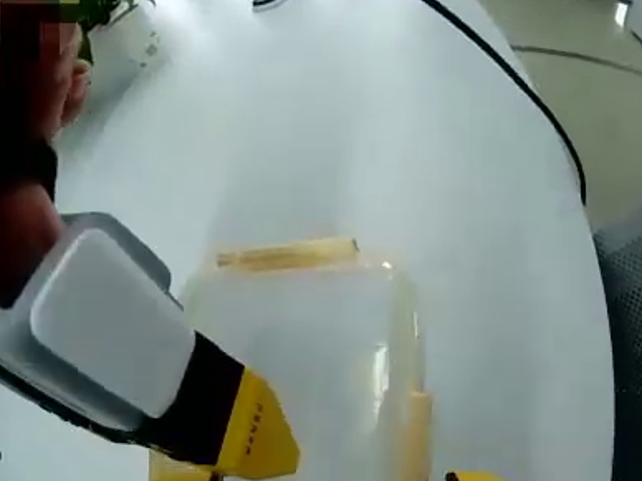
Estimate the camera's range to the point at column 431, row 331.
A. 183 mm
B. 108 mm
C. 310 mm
A.
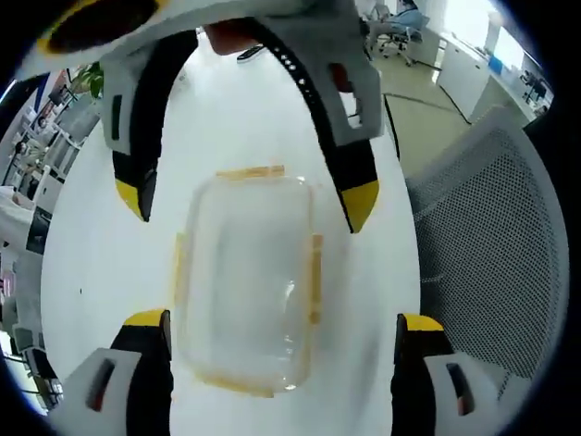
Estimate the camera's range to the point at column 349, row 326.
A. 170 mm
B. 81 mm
A.
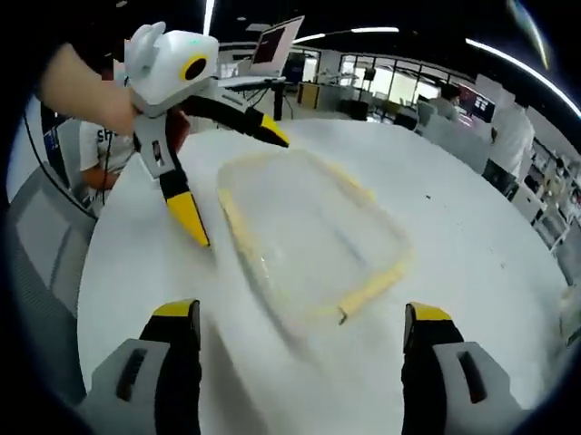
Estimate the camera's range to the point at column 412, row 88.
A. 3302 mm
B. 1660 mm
A.
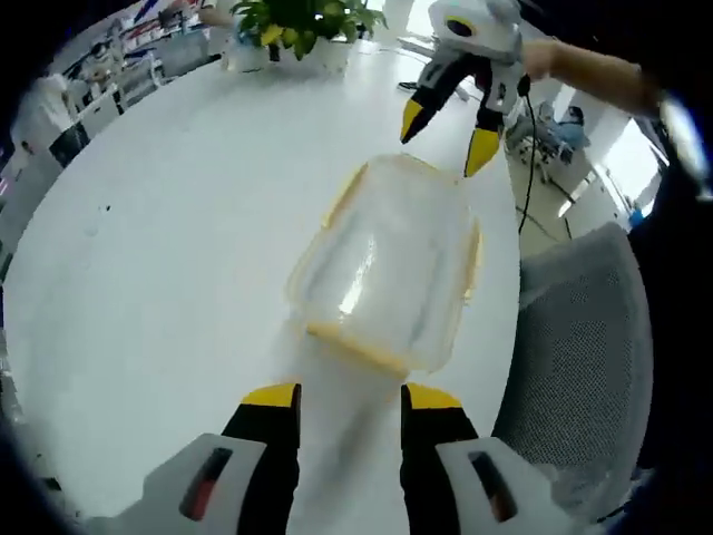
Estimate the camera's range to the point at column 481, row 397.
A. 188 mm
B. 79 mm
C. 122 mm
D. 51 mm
A.
